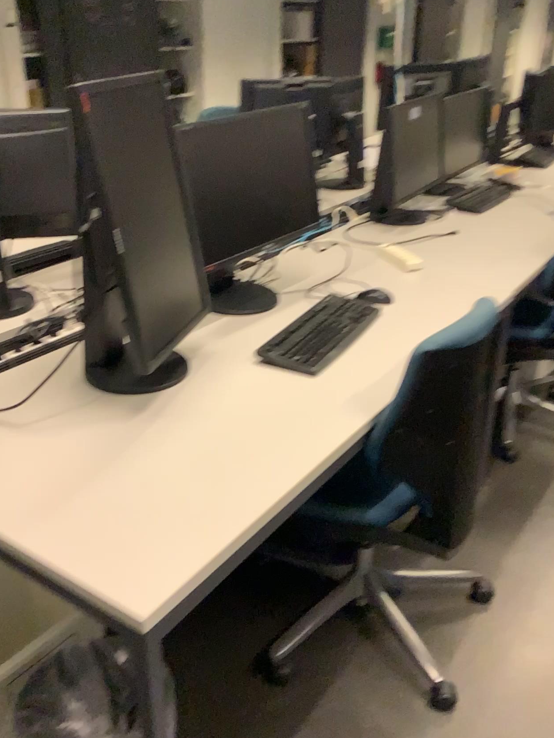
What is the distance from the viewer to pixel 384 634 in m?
1.86

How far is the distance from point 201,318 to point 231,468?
683mm

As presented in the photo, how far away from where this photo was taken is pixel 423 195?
3307mm

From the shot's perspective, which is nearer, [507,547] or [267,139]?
[267,139]

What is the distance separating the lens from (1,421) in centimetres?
145

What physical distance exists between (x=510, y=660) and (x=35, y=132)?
188cm

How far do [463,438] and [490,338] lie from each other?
238mm

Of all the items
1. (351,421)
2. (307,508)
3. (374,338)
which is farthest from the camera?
(374,338)

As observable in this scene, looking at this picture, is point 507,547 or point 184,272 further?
point 507,547

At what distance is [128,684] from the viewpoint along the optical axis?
1398mm

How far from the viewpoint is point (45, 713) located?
1.36m

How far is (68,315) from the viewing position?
6.54 ft

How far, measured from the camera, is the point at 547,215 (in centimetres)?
313

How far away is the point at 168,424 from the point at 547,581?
1322 millimetres

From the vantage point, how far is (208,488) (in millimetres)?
1250

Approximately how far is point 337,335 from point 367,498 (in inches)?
16.9

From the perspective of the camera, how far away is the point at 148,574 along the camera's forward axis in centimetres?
105

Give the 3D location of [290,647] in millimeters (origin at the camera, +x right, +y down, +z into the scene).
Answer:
(36, 718, 1831)

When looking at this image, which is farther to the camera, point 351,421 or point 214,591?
point 214,591

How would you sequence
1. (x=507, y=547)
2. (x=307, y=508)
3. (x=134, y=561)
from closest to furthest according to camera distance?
(x=134, y=561)
(x=307, y=508)
(x=507, y=547)

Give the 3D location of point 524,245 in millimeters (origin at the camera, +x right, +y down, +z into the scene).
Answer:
(954, -477, 2723)

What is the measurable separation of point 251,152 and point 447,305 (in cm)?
73

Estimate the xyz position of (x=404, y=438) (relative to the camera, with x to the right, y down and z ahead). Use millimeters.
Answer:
(264, 144, 1471)
